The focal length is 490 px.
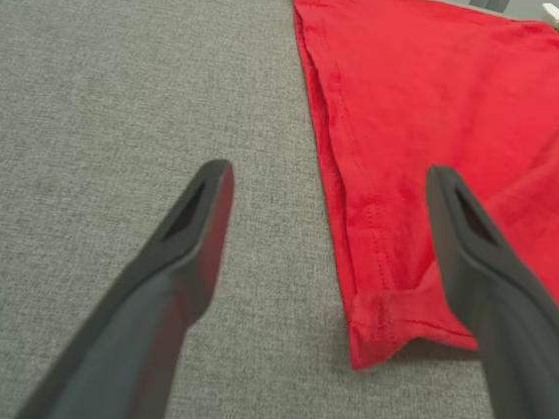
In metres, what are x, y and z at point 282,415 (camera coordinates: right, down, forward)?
(0.001, 0.068, 0.169)

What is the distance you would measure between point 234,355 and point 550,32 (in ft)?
1.286

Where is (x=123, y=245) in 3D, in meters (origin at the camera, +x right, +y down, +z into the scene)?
(-0.060, 0.013, 0.192)

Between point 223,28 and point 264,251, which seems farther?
point 223,28

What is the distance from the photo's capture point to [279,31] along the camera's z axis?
309mm

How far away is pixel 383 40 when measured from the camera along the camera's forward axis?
1.057 ft

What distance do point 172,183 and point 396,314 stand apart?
4.28 inches

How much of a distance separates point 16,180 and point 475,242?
7.20 inches

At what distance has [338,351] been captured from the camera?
7.24 inches

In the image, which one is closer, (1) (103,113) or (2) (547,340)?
(2) (547,340)

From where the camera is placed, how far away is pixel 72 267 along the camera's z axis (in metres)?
0.184

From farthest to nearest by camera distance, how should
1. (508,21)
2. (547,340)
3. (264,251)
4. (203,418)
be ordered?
(508,21)
(264,251)
(203,418)
(547,340)

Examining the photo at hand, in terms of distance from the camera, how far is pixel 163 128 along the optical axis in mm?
232

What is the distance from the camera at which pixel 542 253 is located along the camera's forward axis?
224mm

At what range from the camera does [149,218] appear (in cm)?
20.1

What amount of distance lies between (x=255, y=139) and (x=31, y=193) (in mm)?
100

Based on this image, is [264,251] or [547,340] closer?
[547,340]

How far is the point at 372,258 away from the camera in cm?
20.6

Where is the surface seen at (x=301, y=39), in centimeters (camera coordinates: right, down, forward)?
(1.4, -11.1, 30.4)

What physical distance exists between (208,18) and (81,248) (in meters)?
0.181

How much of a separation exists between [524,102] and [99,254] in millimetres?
275

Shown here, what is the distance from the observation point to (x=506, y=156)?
0.873ft

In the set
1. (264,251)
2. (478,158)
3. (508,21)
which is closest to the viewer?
(264,251)
